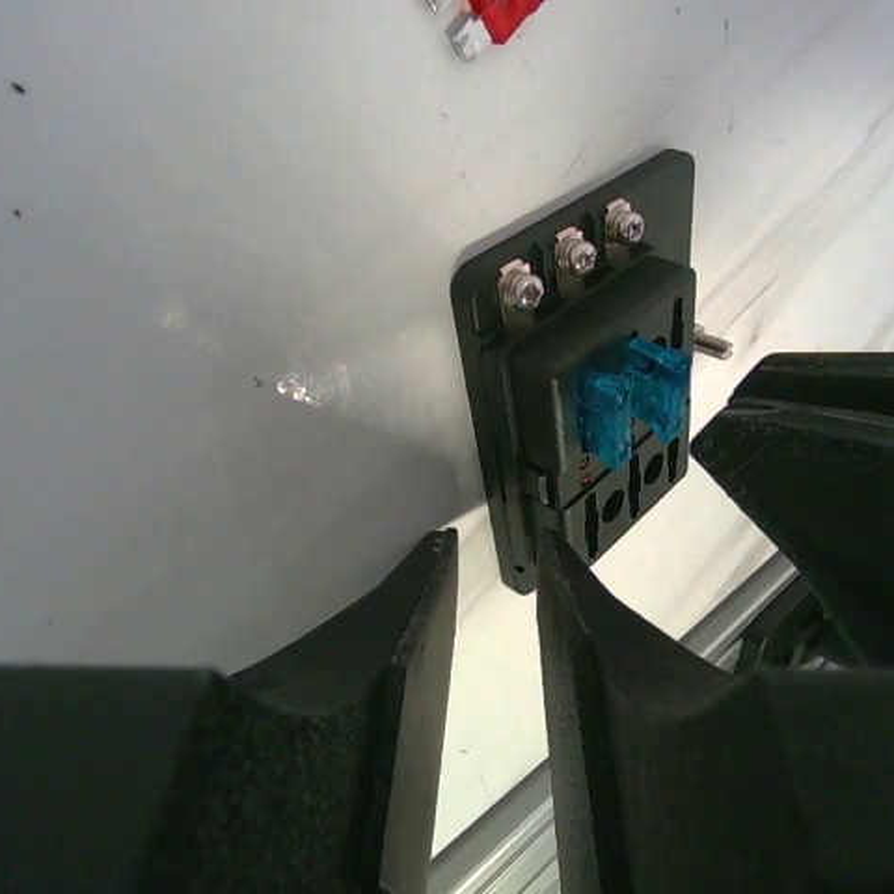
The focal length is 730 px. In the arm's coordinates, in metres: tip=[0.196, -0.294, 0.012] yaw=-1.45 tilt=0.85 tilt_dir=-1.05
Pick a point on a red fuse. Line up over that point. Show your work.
Red fuse: pixel (481, 27)
Going straight down, the gripper lands at: (457, 533)
Offset right in the image ≈ 0.012 m
Offset up in the image ≈ 0.090 m
Image right, in the arm's axes = (cos(yaw), sin(yaw)) = (cos(-1.45), sin(-1.45)) = (0.121, -0.993)
Image up, in the arm's axes = (-sin(yaw), cos(yaw)) = (0.993, 0.121)
Move = offset right × image right + offset up × image up = 0.012 × (0.121, -0.993) + 0.090 × (0.993, 0.121) = (0.091, -0.001) m
New position = tip + move = (0.196, -0.294) + (0.091, -0.001) = (0.287, -0.295) m
Distance to move = √(0.091² + (-0.001)²) = 0.091 m
Lined up to begin with (within 0.02 m)? 0.091 ≥ 0.02, so no
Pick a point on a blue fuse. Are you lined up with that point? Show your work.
Blue fuse: pixel (658, 371)
Going straight down, the gripper lands at: (457, 533)
Offset right in the image ≈ 0.033 m
Offset up in the image ≈ 0.033 m
Image right, in the arm's axes = (cos(yaw), sin(yaw)) = (cos(-1.45), sin(-1.45)) = (0.121, -0.993)
Image up, in the arm's axes = (-sin(yaw), cos(yaw)) = (0.993, 0.121)
Move = offset right × image right + offset up × image up = 0.033 × (0.121, -0.993) + 0.033 × (0.993, 0.121) = (0.037, -0.029) m
New position = tip + move = (0.196, -0.294) + (0.037, -0.029) = (0.233, -0.323) m
Distance to move = √(0.037² + (-0.029)²) = 0.047 m
Lined up (within 0.02 m)? 0.047 ≥ 0.02, so no
